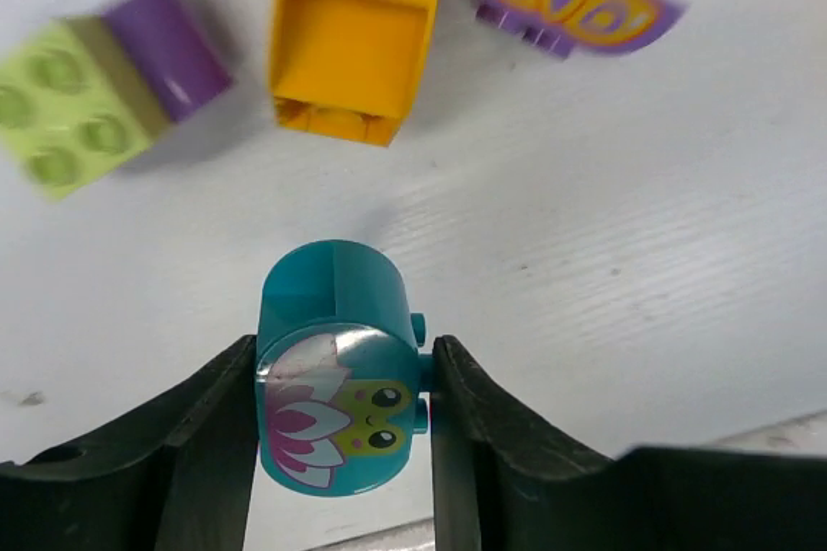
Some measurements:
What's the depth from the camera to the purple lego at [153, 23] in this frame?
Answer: 14.3 cm
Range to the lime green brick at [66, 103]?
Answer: 12.8 cm
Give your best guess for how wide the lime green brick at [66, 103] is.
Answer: 3.6 cm
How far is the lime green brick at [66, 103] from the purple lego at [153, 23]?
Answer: 3.2 cm
